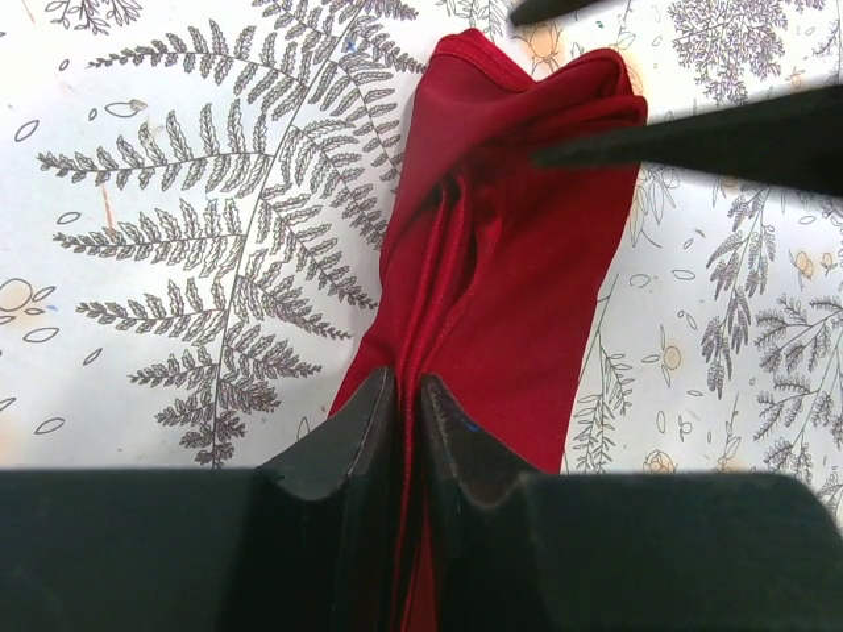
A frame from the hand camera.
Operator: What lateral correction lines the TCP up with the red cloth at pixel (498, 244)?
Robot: right by 2.8 cm
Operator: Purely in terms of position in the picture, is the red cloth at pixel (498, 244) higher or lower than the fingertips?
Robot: higher
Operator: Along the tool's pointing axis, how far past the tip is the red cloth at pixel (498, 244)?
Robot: roughly 4.0 cm
